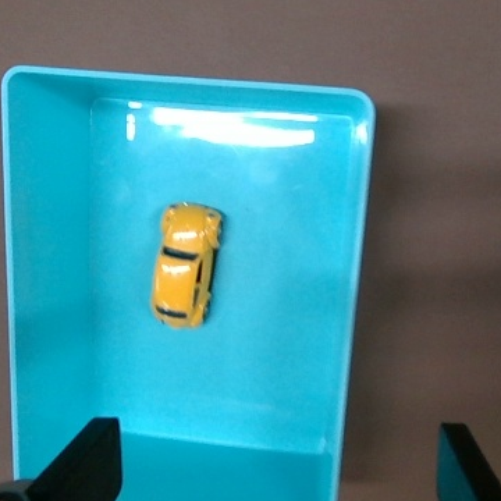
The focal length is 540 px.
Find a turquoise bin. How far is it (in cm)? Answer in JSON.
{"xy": [45, 327], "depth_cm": 40.4}
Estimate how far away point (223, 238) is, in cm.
44.9
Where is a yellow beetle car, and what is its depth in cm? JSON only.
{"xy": [184, 266], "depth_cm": 42.9}
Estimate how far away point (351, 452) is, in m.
0.47
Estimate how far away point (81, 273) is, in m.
0.45
